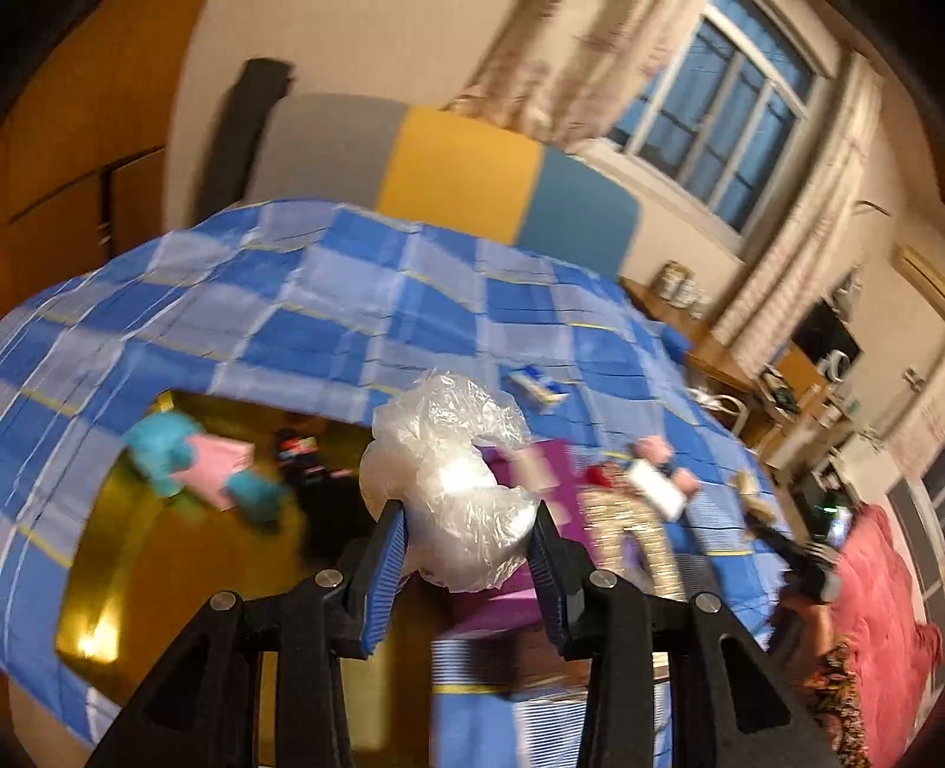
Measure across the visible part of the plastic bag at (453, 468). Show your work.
Physical span ≈ 7.8 cm
Edges: (424, 578), (476, 382)
Span in pixels = √((476 - 424)² + (578 - 382)²) = 203 px
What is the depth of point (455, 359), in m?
0.515
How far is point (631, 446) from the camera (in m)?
0.526
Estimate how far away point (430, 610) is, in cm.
22.8
